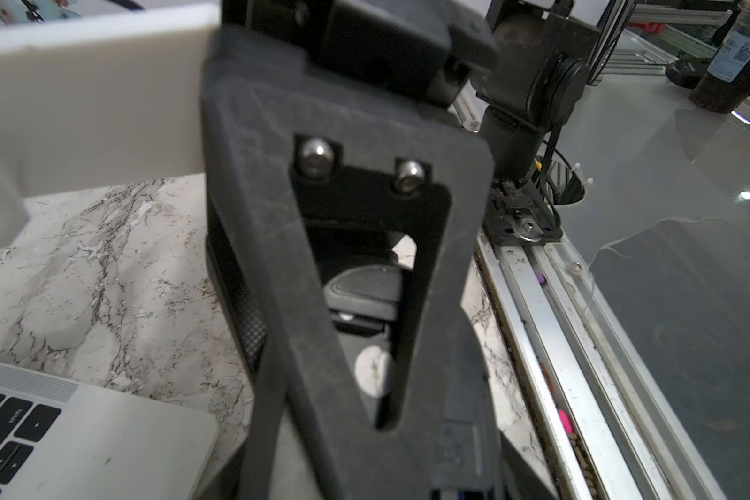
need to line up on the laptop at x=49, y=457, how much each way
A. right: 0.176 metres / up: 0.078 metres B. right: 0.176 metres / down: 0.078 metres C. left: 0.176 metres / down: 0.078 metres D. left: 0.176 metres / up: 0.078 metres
C.

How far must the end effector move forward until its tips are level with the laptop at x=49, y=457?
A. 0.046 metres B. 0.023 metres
A.

